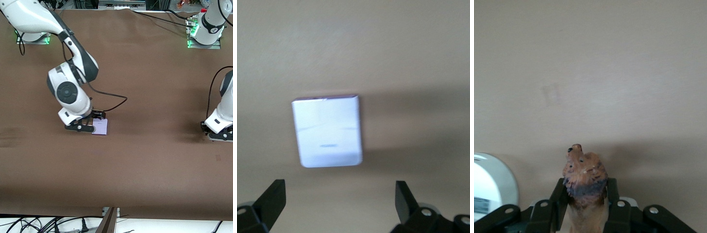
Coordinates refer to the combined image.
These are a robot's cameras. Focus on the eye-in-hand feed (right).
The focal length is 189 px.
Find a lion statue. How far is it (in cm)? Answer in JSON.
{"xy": [584, 177], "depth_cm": 12.5}
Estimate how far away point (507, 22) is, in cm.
25.3
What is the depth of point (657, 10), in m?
0.233
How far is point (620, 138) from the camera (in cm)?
23.7
